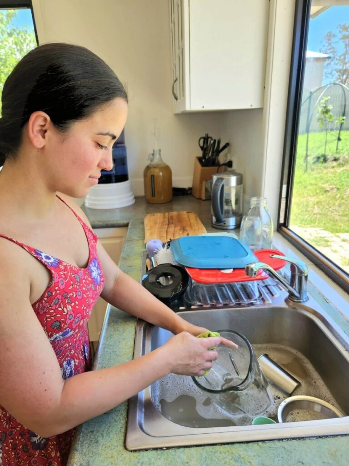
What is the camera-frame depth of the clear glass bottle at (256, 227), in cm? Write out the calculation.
Edges: (255, 197), (255, 250)
Physical size parallel to the image plane ≈ 20.5 cm
Size in pixels = 250 - 197 = 53 px
Focal length ≈ 320 px
Depth = focal length * physical size / size in pixels = 320 * 20.5 / 53 = 123.8 cm
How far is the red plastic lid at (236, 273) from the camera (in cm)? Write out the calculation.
Edges: (190, 277), (283, 255)
Physical size parallel to the image plane ≈ 26.9 cm
Size in pixels = sqrt((283 - 190)^2 + (277 - 255)^2) = 96 px
Depth = focal length * physical size / size in pixels = 320 * 26.9 / 96 = 89.7 cm
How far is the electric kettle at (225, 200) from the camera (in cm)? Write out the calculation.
Edges: (227, 171), (227, 229)
Physical size parallel to the image plane ≈ 26.9 cm
Size in pixels = 229 - 171 = 58 px
Depth = focal length * physical size / size in pixels = 320 * 26.9 / 58 = 148.4 cm
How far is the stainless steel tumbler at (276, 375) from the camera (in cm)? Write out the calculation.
Edges: (257, 359), (295, 390)
Physical size parallel to the image plane ≈ 12.2 cm
Size in pixels = sqrt((295 - 257)^2 + (390 - 359)^2) = 49 px
Depth = focal length * physical size / size in pixels = 320 * 12.2 / 49 = 79.7 cm
